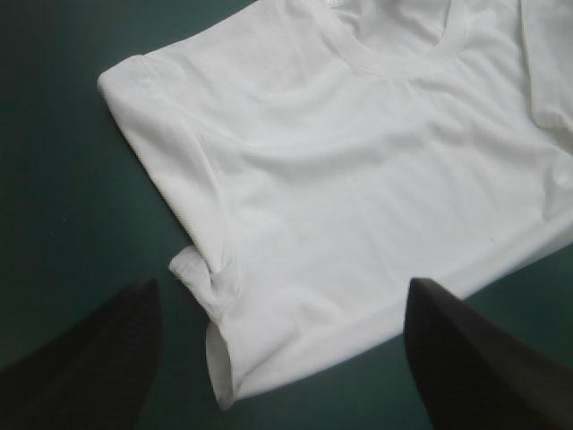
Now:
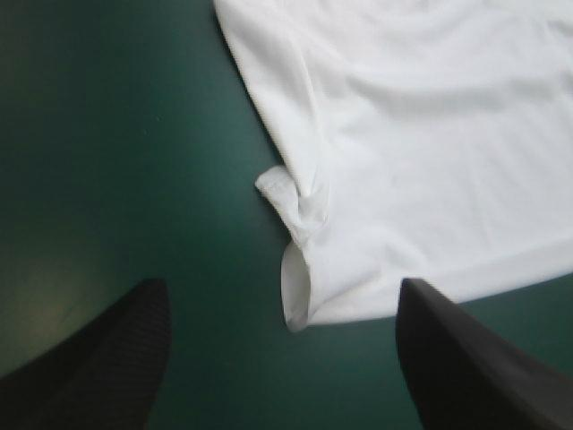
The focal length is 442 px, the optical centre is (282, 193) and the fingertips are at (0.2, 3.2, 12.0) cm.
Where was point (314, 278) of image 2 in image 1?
[233, 351]
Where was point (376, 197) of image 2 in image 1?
[284, 260]
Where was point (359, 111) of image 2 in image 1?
[257, 183]
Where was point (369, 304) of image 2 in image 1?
[293, 365]
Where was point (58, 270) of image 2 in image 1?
out of view
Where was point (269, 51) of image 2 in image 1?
[166, 139]
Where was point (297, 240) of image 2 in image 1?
[213, 316]
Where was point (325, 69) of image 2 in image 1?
[220, 149]
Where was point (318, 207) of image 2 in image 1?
[229, 281]
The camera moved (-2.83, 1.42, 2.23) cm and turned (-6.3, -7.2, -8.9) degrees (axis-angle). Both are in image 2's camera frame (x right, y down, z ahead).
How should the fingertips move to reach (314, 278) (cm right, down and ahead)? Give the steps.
Same point in image 1: (233, 351)
Lens distortion: small
With the camera's turn undone = (233, 351) rotated by (6.3, 7.2, 8.9) degrees = (270, 292)
Parallax in x = 270 − 314 = -44 px
Pixels from centre = 270 − 282 = -12 px
Depth = (focal length × move right − pixels from centre × move ahead) / parallax = (442 × (-2.83) − (-12) × 2.23) / (-44) = (-1250.86 − (-26.76)) / (-44) = -1224.1 / (-44) = 27.8 cm
Right of the camera = (x − centre x) × depth / focal length = (314 − 282) × 27.8 / 442 = 2.0 cm
Down from the camera = (y − centre y) × depth / focal length = (278 − 193) × 27.8 / 442 = 5.3 cm
Offset = (right, down, depth) − fingertips = (2.0, 5.3, 27.8) − (0.2, 3.2, 12.0) = (1.8, 2.1, 15.8) cm
Between the fingers? no
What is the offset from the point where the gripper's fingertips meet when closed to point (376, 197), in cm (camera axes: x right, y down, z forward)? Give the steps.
Same point in image 1: (284, 260)
Lens distortion: small
With the camera's turn undone = (284, 260) rotated by (6.3, 7.2, 8.9) degrees = (333, 215)
Parallax in x = 333 − 376 = -43 px
Pixels from centre = 333 − 282 = 51 px
Depth = (focal length × move right − pixels from centre × move ahead) / parallax = (442 × (-2.83) − 51 × 2.23) / (-43) = (-1250.86 − 113.73) / (-43) = -1364.59 / (-43) = 31.7 cm
Right of the camera = (x − centre x) × depth / focal length = (376 − 282) × 31.7 / 442 = 6.7 cm
Down from the camera = (y − centre y) × depth / focal length = (197 − 193) × 31.7 / 442 = 0.3 cm
Offset = (right, down, depth) − fingertips = (6.7, 0.3, 31.7) − (0.2, 3.2, 12.0) = (6.5, -2.9, 19.7) cm
Between the fingers? no
